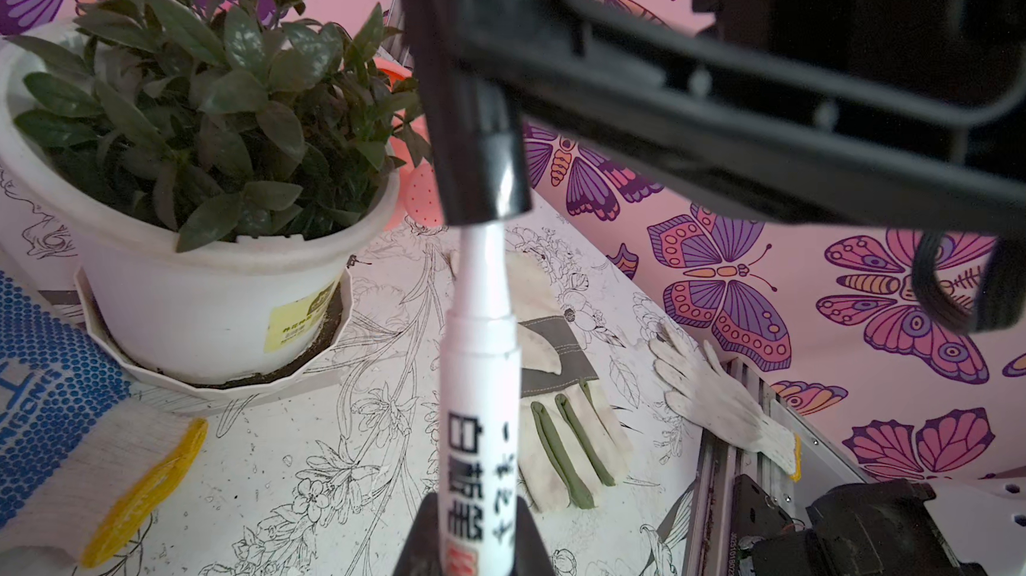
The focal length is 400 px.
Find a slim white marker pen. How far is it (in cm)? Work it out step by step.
Location: (465, 387)
Edge pixels: (439, 437), (517, 438)
Span in pixels = √((517 - 439)² + (438 - 437)²) = 78 px
True span ≈ 1.2 cm
Depth = focal length · true span / span in pixels = 400 · 1.2 / 78 = 6.2 cm
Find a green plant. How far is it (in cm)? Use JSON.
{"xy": [196, 145], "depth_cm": 15.6}
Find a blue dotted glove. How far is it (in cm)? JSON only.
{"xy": [54, 460], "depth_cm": 19.7}
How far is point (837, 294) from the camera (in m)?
0.504
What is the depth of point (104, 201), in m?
0.163
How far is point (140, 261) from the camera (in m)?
0.158
